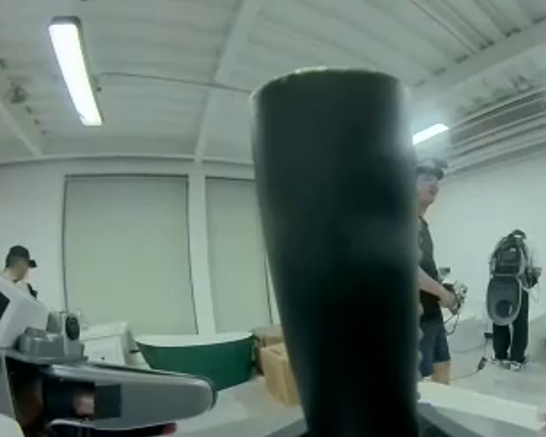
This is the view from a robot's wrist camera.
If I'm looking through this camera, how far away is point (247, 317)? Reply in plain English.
About 4.01 m.
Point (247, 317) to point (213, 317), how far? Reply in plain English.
My estimate is 0.51 m.
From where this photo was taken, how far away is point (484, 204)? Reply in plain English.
Estimated at 3.03 m.
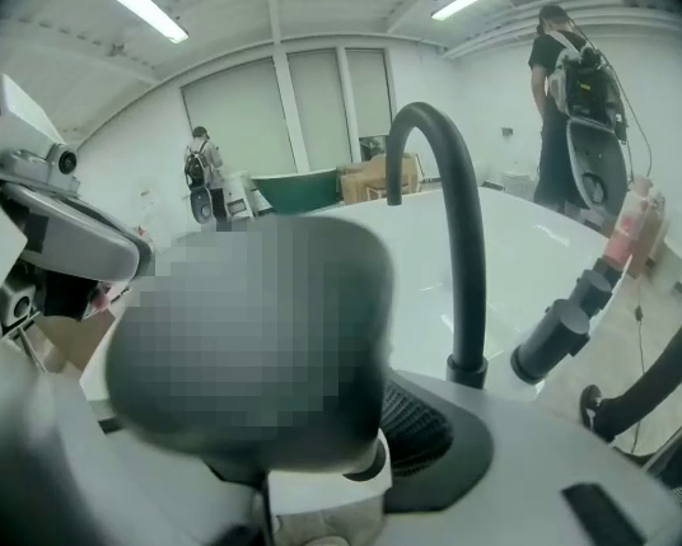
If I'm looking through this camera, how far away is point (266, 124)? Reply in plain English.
About 2.75 m.
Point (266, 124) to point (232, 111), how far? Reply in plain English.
My estimate is 0.66 m.
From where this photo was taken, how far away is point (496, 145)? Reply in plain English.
Estimated at 2.61 m.
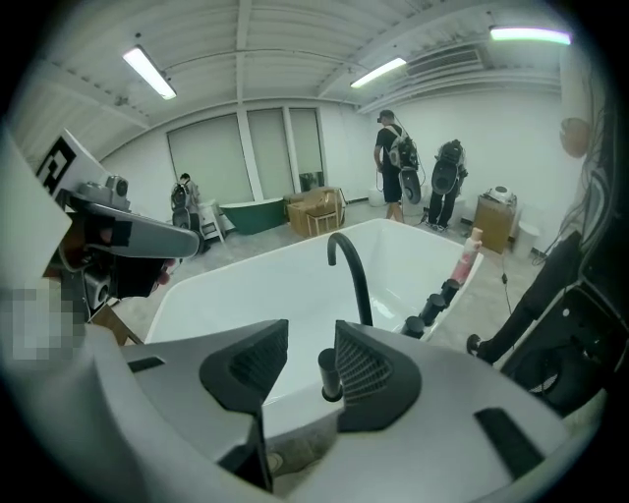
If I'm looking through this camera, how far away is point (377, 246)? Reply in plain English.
About 1.09 m.
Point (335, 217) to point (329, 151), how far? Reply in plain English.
My estimate is 2.41 m.
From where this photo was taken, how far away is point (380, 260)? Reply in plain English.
Estimated at 1.08 m.
